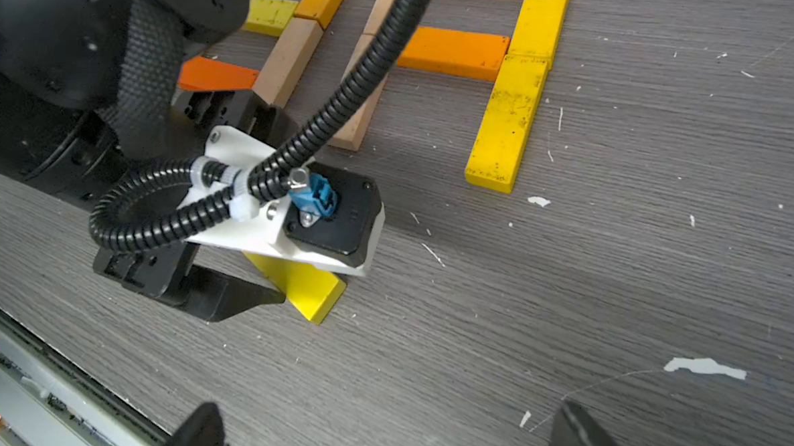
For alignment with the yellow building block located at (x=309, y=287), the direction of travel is left.
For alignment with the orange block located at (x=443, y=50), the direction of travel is right.
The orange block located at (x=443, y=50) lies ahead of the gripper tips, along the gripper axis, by 26 cm.
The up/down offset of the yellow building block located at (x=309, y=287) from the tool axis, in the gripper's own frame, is 10 cm down.
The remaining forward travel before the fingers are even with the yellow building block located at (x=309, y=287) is 15 cm.
